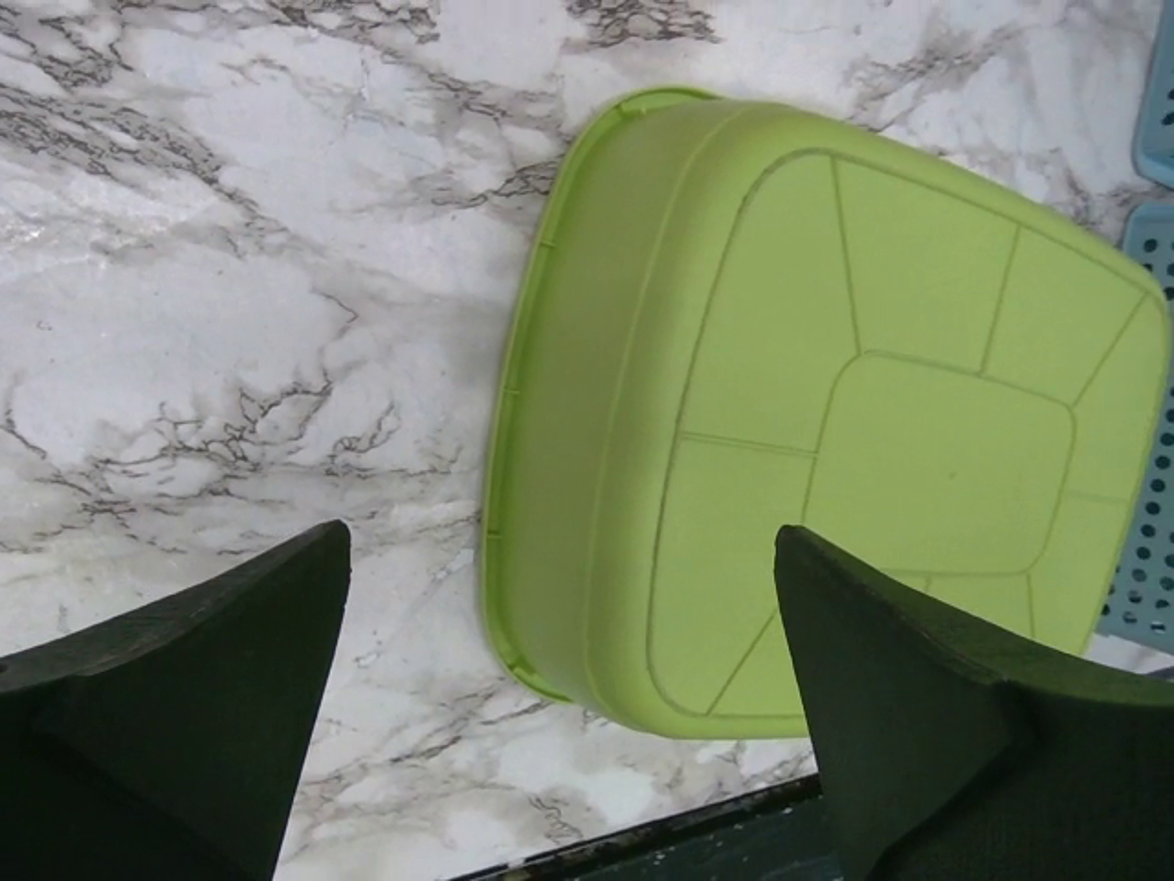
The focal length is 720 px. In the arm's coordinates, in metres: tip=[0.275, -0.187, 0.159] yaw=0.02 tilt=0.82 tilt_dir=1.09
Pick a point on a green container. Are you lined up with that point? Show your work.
Green container: at (789, 320)
Going straight down, the gripper lands at: (402, 439)
Error right in the picture ≈ 0.118 m
Error up in the picture ≈ 0.045 m
Picture right, in the arm's axes = (cos(yaw), sin(yaw)) = (cos(0.02), sin(0.02)) = (1.000, 0.020)
Picture up, in the arm's axes = (-sin(yaw), cos(yaw)) = (-0.020, 1.000)
Move = error right × picture right + error up × picture up = 0.118 × (1.000, 0.020) + 0.045 × (-0.020, 1.000) = (0.117, 0.047) m
Target = tip + move = (0.275, -0.187) + (0.117, 0.047) = (0.392, -0.140) m
Length of the move = √(0.117² + 0.047²) = 0.126 m
Lined up (within 0.02 m)? 0.126 ≥ 0.02, so no
